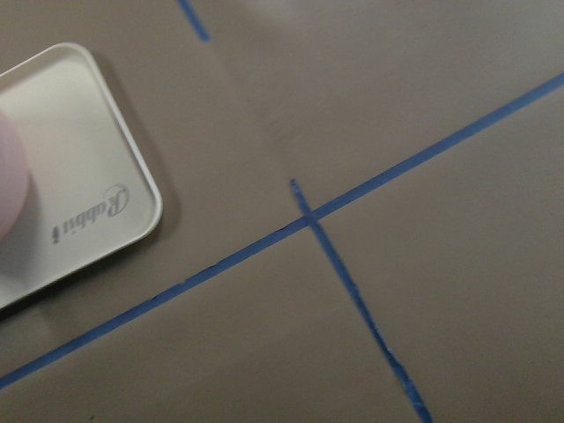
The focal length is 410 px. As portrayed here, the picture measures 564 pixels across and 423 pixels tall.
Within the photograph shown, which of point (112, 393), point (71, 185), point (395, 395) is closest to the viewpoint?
point (395, 395)

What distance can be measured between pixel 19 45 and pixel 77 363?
1.089ft

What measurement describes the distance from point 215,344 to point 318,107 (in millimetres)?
238

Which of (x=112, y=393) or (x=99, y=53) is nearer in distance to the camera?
(x=112, y=393)

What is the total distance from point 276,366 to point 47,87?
356mm

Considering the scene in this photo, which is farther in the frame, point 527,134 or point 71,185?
point 71,185

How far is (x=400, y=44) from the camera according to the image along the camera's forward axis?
0.39 meters

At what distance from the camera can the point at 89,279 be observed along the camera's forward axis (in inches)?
15.22

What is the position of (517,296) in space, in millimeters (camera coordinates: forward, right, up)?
(345, 199, -70)

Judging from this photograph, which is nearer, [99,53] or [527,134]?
[527,134]

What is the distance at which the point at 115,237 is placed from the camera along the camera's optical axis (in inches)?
15.17

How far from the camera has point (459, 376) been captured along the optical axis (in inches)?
13.44

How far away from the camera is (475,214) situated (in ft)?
1.18

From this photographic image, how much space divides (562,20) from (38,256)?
0.54 metres

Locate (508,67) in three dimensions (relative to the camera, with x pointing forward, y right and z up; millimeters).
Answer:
(374, 207, 134)

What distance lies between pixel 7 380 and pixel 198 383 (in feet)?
0.61

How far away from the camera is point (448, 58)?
1.250 ft

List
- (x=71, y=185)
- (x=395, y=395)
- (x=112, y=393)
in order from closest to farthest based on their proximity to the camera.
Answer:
(x=395, y=395) < (x=112, y=393) < (x=71, y=185)

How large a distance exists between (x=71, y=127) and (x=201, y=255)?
185mm

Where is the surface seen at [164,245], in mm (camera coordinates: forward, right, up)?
(383, -110, -29)

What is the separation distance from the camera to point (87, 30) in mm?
424

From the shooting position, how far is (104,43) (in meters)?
0.42

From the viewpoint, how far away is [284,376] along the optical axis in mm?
356
